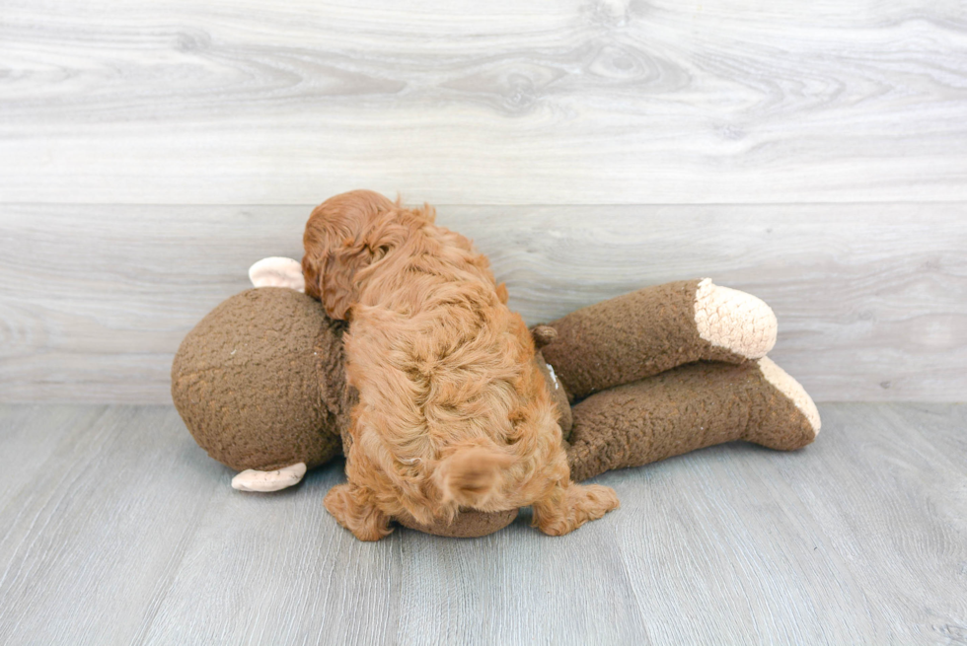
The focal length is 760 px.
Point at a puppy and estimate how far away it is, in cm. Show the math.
Pixel: (435, 377)
Edges: (343, 193), (542, 531)
Size in pixels = sqrt((542 - 343)**2 + (531 - 193)**2) = 392 px
Physical size ~ 28.4 cm
Depth = focal length * physical size / size in pixels = 760 * 28.4 / 392 = 55.1 cm
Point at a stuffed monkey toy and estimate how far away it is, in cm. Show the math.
Pixel: (581, 357)
Edges: (172, 387), (793, 382)
Size in pixels = sqrt((793 - 172)**2 + (387 - 382)**2) = 621 px
Physical size ~ 54.7 cm
Depth = focal length * physical size / size in pixels = 760 * 54.7 / 621 = 66.9 cm
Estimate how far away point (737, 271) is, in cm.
75.5
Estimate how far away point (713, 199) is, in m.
0.73
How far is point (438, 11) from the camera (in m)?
0.68
